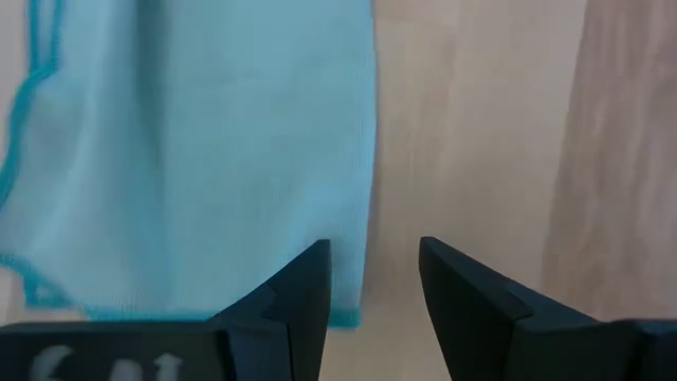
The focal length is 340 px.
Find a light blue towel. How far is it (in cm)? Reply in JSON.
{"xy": [188, 163], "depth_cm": 14.2}
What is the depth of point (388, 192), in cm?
13.5
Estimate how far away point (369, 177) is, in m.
0.134
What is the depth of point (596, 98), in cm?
12.5
